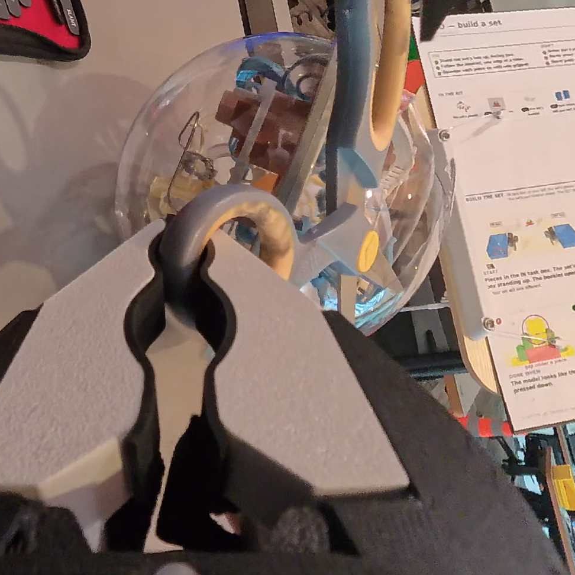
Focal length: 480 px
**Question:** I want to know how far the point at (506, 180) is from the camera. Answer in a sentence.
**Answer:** Seen from the camera, the point at (506, 180) lies at a depth of 557 mm.

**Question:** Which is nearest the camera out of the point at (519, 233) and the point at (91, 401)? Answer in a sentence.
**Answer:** Checking the point at (519, 233) against the point at (91, 401), the one with less depth is the point at (91, 401).

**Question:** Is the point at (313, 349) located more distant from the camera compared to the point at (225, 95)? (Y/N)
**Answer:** N

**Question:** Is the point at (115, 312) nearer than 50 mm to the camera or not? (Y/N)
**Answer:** N

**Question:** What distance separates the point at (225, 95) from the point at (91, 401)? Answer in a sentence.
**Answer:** The real-world distance between the point at (225, 95) and the point at (91, 401) is approximately 190 mm.

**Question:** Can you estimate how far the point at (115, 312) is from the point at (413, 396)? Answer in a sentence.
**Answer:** A straight line from the point at (413, 396) to the point at (115, 312) would be 54 mm long.

